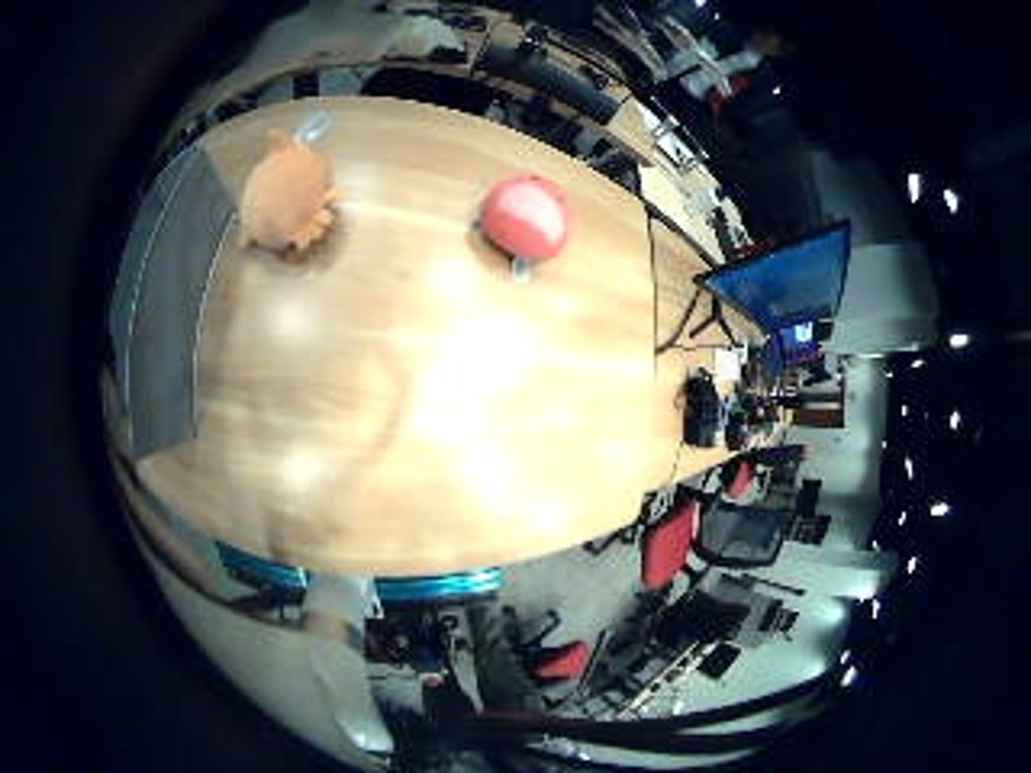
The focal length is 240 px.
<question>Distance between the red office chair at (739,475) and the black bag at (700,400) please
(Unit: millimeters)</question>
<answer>1703</answer>
